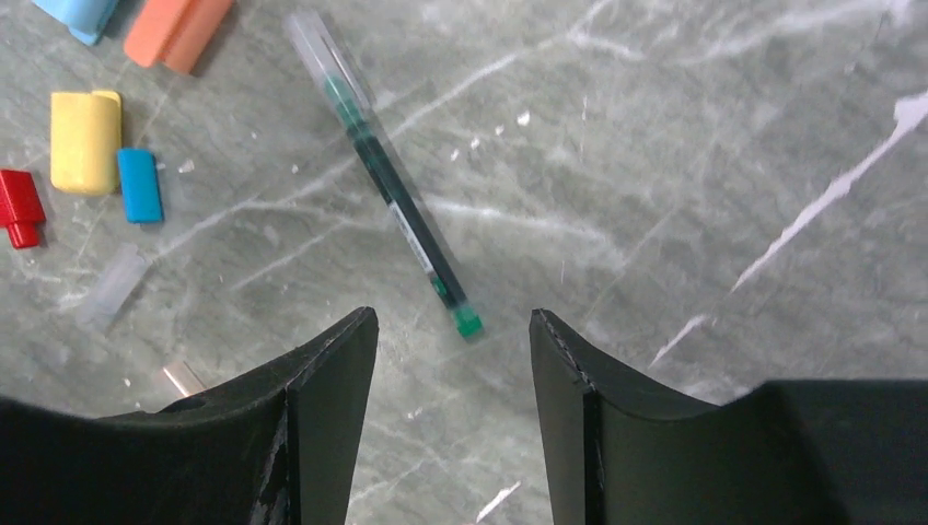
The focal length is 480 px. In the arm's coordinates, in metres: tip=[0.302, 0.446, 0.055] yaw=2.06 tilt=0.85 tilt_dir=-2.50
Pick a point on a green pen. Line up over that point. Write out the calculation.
Green pen: at (394, 186)
Where the gripper would land: (472, 306)
Offset right in the image ≈ -0.030 m
Offset up in the image ≈ 0.046 m
Image right, in the arm's axes = (cos(yaw), sin(yaw)) = (cos(2.06), sin(2.06)) = (-0.470, 0.883)
Image up, in the arm's axes = (-sin(yaw), cos(yaw)) = (-0.883, -0.470)
Move = offset right · image right + offset up · image up = -0.030 · (-0.470, 0.883) + 0.046 · (-0.883, -0.470) = (-0.027, -0.048) m
New position = tip + move = (0.302, 0.446) + (-0.027, -0.048) = (0.275, 0.398) m
Length of the move = √((-0.027)² + (-0.048)²) = 0.055 m
Lined up to begin with (within 0.02 m)? 0.055 ≥ 0.02, so no
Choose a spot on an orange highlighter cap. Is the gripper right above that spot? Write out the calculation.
Orange highlighter cap: at (178, 31)
Where the gripper would land: (472, 306)
Offset right in the image ≈ -0.113 m
Offset up in the image ≈ 0.107 m
Image right, in the arm's axes = (cos(yaw), sin(yaw)) = (cos(2.06), sin(2.06)) = (-0.470, 0.883)
Image up, in the arm's axes = (-sin(yaw), cos(yaw)) = (-0.883, -0.470)
Move = offset right · image right + offset up · image up = -0.113 · (-0.470, 0.883) + 0.107 · (-0.883, -0.470) = (-0.041, -0.150) m
New position = tip + move = (0.302, 0.446) + (-0.041, -0.150) = (0.261, 0.296) m
Length of the move = √((-0.041)² + (-0.150)²) = 0.156 m
Lined up (within 0.02 m)? 0.156 ≥ 0.02, so no
